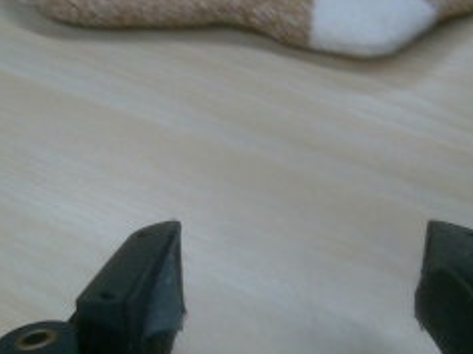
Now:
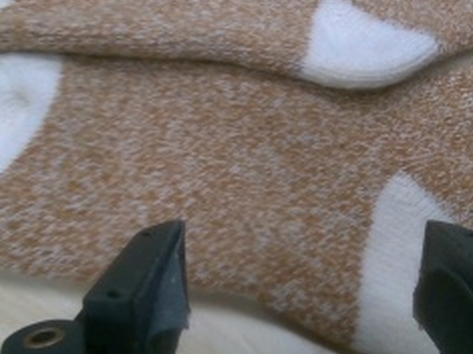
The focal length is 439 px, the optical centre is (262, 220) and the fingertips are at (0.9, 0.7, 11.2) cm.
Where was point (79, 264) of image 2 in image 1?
[117, 8]
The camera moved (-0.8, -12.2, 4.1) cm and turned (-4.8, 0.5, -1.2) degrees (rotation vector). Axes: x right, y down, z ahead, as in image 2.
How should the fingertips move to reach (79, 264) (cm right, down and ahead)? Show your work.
In image 1: (117, 8)
Lens distortion: small
Corrected for the turn = (117, 8) rotated by (4.8, -0.5, 1.2) degrees = (111, -43)
Disparity in y = -43 − 264 = -307 px
Pixels from centre = -43 − 220 = -263 px
Depth = (focal length × move down − pixels from centre × move ahead) / disparity = (439 × (-12.2) − (-263) × 4.1) / (-307) = (-5355.8 − (-1078.3)) / (-307) = -4277.5 / (-307) = 13.9 cm
Right of the camera = (x − centre x) × depth / focal length = (79 − 262) × 13.9 / 439 = -5.8 cm
Down from the camera = (y − centre y) × depth / focal length = (264 − 220) × 13.9 / 439 = 1.4 cm
From the fingertips = (right, down, depth) − fingertips = (-5.8, 1.4, 13.9) − (0.9, 0.7, 11.2) = (-6.7, 0.7, 2.7) cm
Between the fingers? no
